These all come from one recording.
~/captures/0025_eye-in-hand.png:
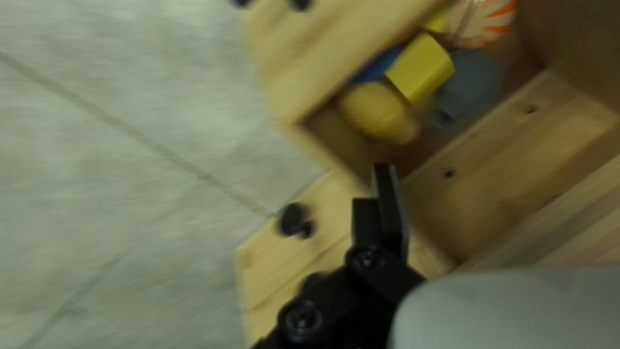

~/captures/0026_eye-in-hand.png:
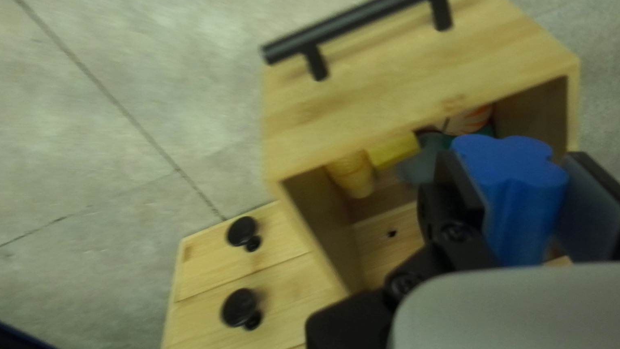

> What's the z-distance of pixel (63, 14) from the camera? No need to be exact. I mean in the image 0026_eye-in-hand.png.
12in
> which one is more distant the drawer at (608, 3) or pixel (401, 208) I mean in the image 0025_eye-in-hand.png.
the drawer at (608, 3)
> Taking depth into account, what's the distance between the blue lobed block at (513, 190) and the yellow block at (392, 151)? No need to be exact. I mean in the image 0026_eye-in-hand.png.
8in
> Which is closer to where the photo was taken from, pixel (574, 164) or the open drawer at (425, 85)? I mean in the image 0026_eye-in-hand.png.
pixel (574, 164)
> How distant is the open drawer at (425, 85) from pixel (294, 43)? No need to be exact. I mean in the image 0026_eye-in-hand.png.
3in
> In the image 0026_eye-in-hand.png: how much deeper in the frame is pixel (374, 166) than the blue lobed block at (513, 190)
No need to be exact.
8in
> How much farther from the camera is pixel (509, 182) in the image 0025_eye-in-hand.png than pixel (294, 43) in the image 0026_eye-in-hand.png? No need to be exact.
2in
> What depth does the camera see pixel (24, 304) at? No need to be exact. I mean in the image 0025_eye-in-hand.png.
16in
